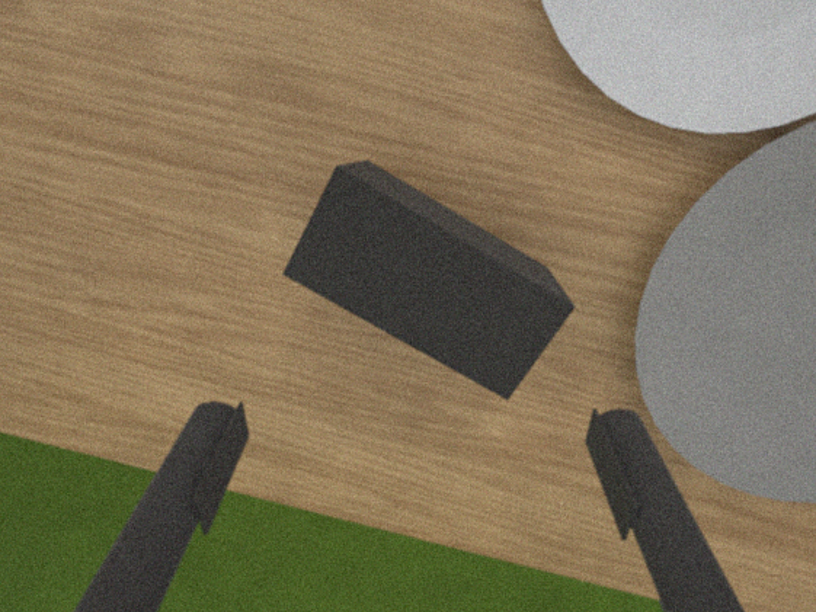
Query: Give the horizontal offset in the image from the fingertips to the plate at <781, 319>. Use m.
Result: 0.169 m right
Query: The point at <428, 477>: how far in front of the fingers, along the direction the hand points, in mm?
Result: 101 mm
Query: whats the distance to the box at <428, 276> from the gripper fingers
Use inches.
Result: 2.7 in
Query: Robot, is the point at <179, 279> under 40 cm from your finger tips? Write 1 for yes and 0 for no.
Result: 1
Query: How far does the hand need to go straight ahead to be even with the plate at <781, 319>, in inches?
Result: 4.2 in
